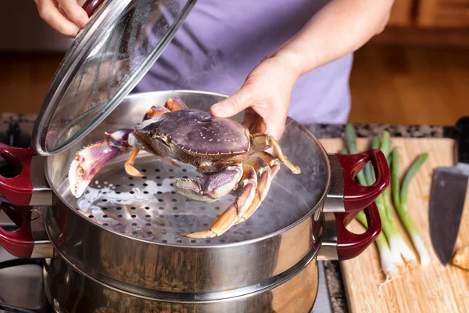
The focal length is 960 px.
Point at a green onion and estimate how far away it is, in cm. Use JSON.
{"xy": [361, 216], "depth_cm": 136.2}
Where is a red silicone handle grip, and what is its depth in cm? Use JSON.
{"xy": [358, 190], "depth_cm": 112.4}
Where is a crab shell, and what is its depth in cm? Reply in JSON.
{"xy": [195, 139], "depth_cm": 111.3}
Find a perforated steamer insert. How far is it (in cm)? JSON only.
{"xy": [176, 210], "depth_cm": 120.5}
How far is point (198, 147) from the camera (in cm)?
110.6
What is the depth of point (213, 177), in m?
1.105
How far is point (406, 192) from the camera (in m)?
1.415
